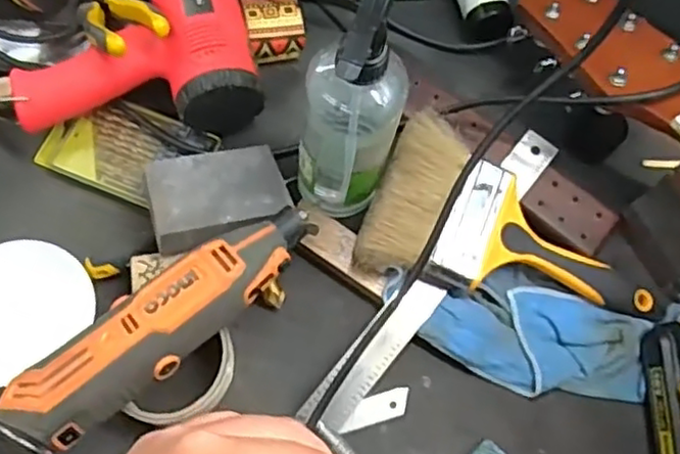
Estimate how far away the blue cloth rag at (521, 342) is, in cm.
50.3
